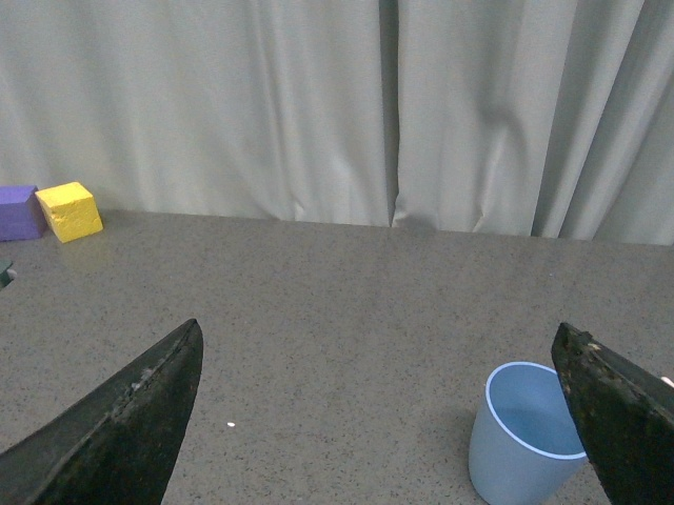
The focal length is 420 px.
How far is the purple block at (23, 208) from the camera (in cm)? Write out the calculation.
Physical size: about 8.0 cm
Edges: (23, 185), (23, 239)
Size in the image = 239 - 185 = 54 px
Distance = focal length * physical size / size in the image = 420 * 8.0 / 54 = 62.2 cm
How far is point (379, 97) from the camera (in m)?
0.577
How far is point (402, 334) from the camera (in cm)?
48.6
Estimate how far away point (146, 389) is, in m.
0.073
